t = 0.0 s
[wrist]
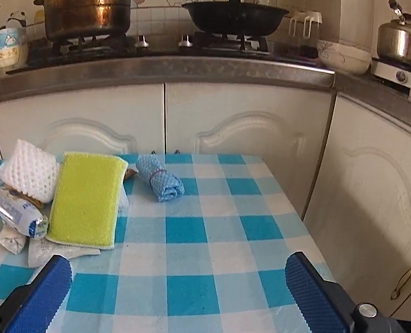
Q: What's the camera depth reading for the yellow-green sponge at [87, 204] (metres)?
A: 0.307 m
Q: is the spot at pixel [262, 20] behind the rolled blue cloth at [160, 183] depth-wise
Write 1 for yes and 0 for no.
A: 1
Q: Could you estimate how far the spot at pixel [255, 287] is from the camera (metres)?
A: 0.287 m
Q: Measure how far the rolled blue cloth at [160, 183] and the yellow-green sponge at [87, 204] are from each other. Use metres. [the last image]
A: 0.130 m
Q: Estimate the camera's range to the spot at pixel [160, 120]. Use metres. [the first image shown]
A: 0.555 m
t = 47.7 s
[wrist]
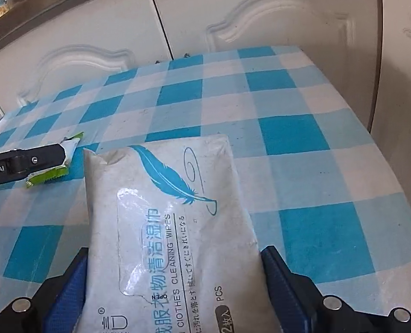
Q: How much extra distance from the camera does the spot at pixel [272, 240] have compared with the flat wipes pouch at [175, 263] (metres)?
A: 0.058 m
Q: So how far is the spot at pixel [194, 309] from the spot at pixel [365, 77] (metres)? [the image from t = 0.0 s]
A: 0.653 m
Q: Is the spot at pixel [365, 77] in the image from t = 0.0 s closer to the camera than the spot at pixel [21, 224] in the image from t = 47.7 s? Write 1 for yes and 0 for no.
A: 0
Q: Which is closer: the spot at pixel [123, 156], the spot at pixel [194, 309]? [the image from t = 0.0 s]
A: the spot at pixel [194, 309]
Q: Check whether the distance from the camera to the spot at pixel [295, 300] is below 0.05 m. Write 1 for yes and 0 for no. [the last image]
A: 0
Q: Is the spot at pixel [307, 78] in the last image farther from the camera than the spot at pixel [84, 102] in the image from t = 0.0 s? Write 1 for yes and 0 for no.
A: 0
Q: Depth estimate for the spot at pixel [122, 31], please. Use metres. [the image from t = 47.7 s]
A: 0.399 m
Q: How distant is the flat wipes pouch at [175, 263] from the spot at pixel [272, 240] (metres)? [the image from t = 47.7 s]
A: 0.080 m
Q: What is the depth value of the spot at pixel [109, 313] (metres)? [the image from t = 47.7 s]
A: 0.083 m
